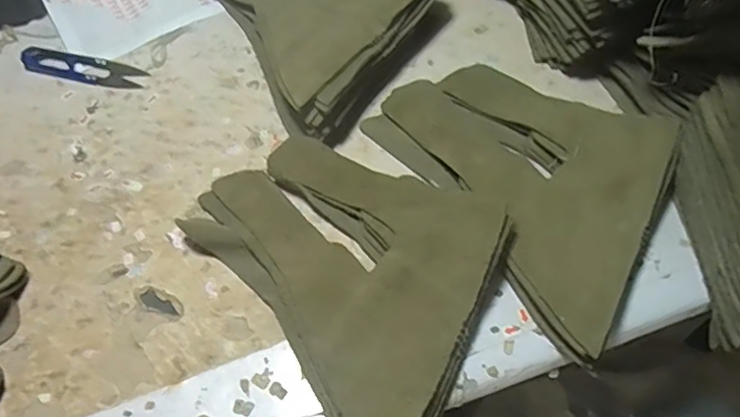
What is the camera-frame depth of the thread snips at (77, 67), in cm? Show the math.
Edge pixels: (21, 53), (149, 76)
Physical size across the line of sight: about 10.3 cm
Size in pixels = sqrt((149 - 21)^2 + (76 - 53)^2) = 130 px
Focal length: about 590 px
Distance from the camera = focal length * physical size / size in pixels = 590 * 10.3 / 130 = 46.7 cm
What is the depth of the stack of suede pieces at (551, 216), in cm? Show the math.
Edge pixels: (385, 100), (606, 344)
Physical size across the line of sight: about 20.7 cm
Size in pixels = sqrt((606 - 385)^2 + (344 - 100)^2) = 329 px
Distance from the camera = focal length * physical size / size in pixels = 590 * 20.7 / 329 = 37.1 cm
